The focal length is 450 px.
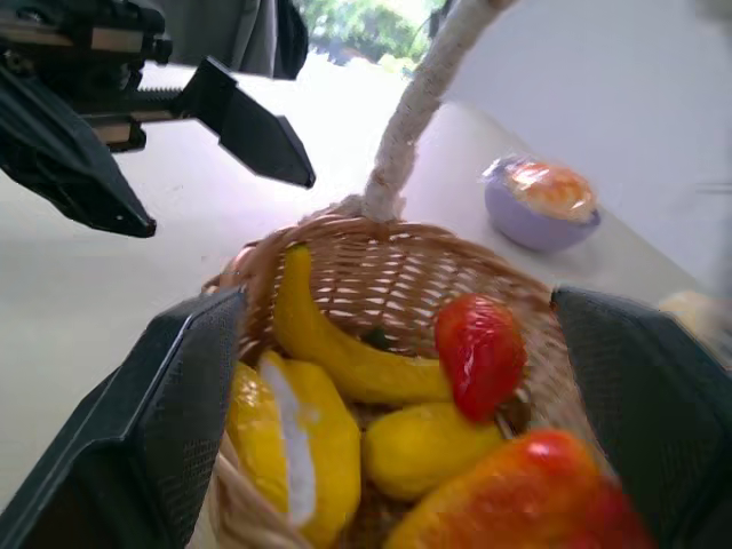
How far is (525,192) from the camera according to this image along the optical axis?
1.547ft

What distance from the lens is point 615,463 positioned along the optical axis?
78mm

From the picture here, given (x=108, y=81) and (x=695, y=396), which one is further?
(x=108, y=81)

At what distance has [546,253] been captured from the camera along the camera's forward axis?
20.36 inches

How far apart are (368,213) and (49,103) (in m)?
0.150

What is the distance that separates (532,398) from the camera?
252mm

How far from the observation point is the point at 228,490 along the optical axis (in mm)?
137

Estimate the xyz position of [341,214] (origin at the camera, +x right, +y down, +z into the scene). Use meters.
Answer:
(-0.010, -0.033, 0.248)

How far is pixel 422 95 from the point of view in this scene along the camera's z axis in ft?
0.645

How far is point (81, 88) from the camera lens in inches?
6.68

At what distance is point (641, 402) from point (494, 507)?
12.9 cm

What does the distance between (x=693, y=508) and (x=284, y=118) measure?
200 mm

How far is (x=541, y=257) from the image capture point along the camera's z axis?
1.662 ft

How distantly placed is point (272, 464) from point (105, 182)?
11.6 centimetres

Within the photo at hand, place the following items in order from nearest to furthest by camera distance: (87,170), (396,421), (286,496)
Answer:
1. (87,170)
2. (286,496)
3. (396,421)

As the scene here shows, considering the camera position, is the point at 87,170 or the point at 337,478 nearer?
the point at 87,170

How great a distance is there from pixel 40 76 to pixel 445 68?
5.81 inches

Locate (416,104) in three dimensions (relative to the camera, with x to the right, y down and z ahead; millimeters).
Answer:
(25, -75, 200)

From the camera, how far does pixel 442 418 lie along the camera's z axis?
238mm

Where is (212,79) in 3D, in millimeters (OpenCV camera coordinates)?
(-69, -91, 210)

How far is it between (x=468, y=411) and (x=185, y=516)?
0.644 ft

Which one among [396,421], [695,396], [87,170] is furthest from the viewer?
[396,421]

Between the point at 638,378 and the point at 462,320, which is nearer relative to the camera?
the point at 638,378
